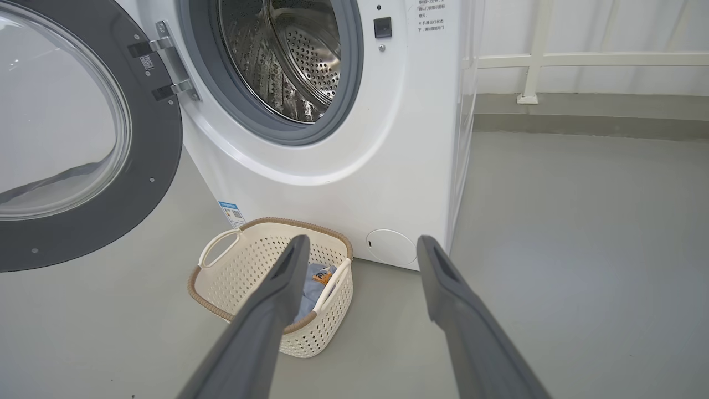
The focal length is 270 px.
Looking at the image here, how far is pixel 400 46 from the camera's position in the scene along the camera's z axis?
33.0 cm

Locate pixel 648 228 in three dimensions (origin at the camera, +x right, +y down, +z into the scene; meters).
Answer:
(0.643, 0.062, 0.567)

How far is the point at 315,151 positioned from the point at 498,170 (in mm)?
602

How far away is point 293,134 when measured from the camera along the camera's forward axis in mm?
490

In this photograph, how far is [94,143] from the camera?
42.5 cm

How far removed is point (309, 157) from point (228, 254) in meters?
0.263

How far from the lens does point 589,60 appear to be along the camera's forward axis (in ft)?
2.831

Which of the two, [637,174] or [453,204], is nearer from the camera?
[453,204]

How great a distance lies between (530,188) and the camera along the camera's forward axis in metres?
0.732

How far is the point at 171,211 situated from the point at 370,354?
0.860 meters

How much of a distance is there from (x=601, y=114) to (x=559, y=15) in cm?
34.8

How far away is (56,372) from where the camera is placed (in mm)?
526

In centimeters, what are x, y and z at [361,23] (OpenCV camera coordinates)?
(1.1, -21.6, 33.6)

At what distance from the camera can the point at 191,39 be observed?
0.448 meters

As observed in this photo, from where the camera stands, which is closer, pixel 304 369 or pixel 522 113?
pixel 304 369

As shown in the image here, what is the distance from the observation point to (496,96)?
1085mm

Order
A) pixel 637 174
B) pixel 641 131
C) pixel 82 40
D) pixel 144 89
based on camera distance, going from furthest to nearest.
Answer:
1. pixel 641 131
2. pixel 637 174
3. pixel 144 89
4. pixel 82 40

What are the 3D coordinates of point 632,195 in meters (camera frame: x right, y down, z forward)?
(0.696, -0.008, 0.655)

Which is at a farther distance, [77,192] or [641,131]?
[641,131]

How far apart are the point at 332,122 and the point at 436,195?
199 mm

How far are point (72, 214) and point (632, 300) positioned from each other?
0.941 meters

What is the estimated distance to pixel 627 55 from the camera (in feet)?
2.669

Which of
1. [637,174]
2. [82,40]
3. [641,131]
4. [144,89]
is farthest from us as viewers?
[641,131]
